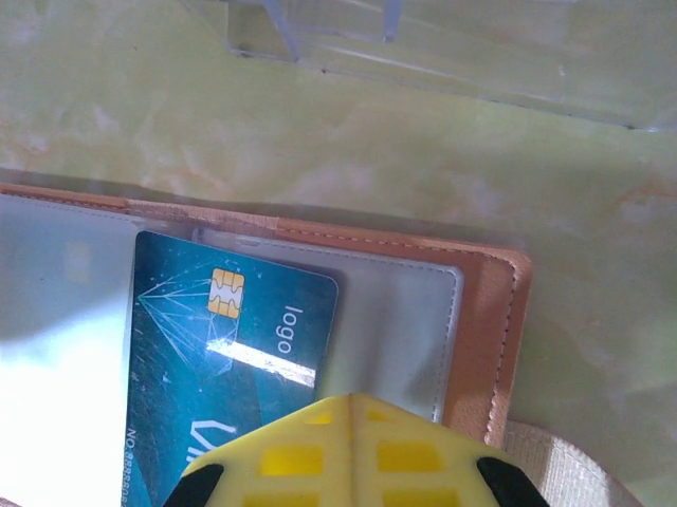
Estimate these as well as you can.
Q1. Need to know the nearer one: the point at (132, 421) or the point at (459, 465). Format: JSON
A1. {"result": "point at (459, 465)"}

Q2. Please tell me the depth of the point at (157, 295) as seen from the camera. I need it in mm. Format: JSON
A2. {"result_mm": 109}

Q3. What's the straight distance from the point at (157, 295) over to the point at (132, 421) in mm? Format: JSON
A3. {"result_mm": 39}

